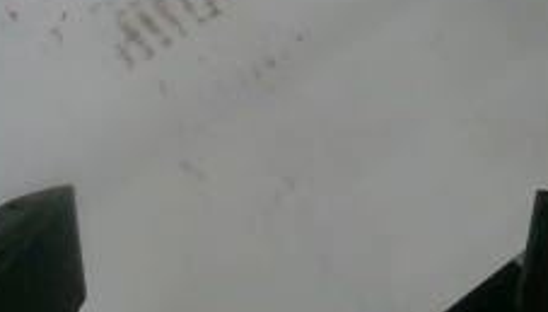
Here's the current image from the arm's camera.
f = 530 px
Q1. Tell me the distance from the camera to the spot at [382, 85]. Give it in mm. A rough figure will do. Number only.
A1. 318

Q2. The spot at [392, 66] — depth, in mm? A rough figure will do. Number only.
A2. 319

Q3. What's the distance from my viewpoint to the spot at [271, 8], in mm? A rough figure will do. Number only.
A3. 303

